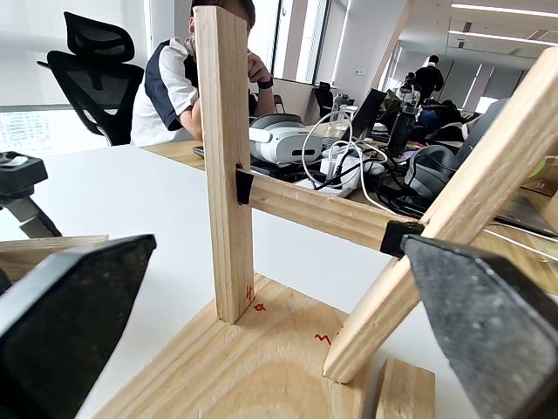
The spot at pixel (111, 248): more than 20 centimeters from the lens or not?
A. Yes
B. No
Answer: B
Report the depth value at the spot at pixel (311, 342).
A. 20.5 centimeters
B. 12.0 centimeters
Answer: A
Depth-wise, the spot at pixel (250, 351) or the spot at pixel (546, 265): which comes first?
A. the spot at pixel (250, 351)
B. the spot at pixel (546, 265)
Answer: A
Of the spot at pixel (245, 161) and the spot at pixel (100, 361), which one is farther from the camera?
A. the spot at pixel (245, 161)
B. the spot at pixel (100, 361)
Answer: A
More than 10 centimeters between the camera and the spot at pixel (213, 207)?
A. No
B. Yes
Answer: B
